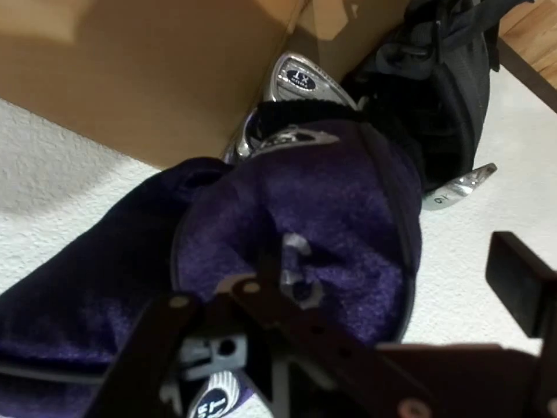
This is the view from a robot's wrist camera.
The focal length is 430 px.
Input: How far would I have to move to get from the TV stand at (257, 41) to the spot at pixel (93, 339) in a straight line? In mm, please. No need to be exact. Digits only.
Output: Not in the image.
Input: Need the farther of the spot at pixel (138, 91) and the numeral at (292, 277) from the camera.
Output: spot at pixel (138, 91)
